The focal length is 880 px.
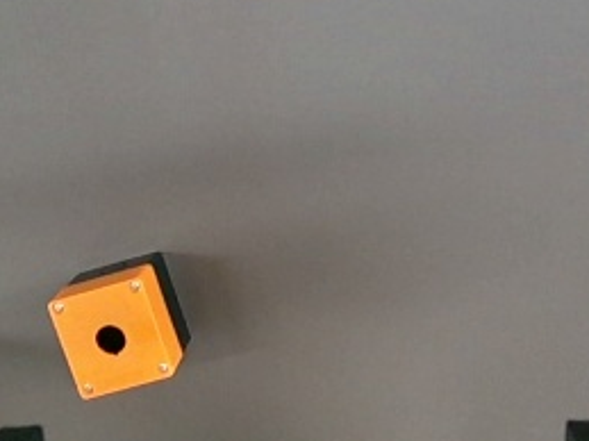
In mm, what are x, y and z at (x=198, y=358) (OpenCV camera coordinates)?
(-74, 107, 722)

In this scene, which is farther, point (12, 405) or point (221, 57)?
point (12, 405)

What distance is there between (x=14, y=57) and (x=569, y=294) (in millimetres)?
459

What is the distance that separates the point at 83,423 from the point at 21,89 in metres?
0.27

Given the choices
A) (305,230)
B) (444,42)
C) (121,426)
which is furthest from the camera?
(121,426)

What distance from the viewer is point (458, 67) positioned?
637 millimetres

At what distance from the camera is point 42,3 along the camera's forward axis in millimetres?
654

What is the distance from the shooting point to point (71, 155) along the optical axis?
0.69m

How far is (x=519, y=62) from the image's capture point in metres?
0.63

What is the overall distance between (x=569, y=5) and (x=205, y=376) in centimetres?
40.2

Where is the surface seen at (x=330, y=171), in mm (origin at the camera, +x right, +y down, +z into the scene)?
(28, -38, 669)

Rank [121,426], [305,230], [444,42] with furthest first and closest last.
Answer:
[121,426] → [305,230] → [444,42]

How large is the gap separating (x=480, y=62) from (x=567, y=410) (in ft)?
0.94

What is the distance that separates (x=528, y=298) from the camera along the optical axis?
682 mm

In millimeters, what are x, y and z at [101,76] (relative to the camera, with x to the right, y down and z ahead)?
(-144, -109, 665)

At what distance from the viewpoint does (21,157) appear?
2.260 feet

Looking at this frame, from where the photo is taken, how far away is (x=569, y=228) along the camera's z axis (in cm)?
66.3

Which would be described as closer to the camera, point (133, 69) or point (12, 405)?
point (133, 69)

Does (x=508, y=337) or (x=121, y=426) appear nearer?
(x=508, y=337)

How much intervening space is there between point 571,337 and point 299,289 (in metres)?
0.22

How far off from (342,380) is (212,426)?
11.2 centimetres

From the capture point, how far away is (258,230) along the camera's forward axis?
27.07 inches

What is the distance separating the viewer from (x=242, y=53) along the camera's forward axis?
650 millimetres
